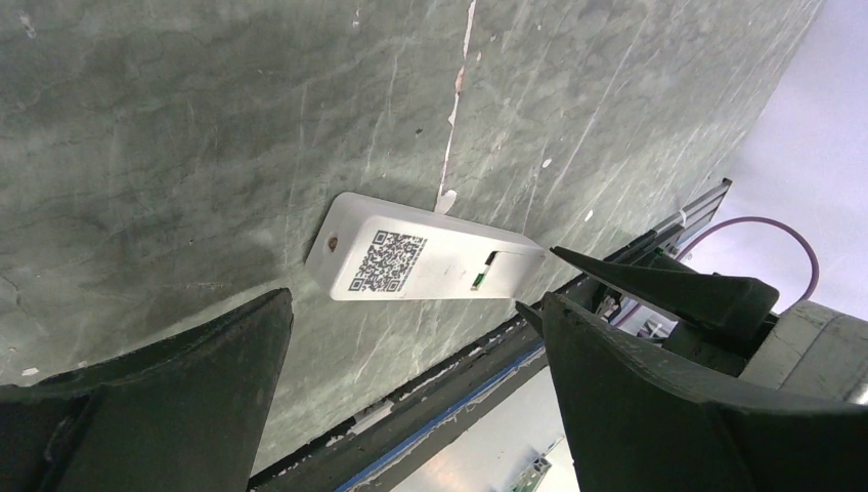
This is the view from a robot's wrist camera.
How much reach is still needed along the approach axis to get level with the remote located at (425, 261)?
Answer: Around 3 centimetres.
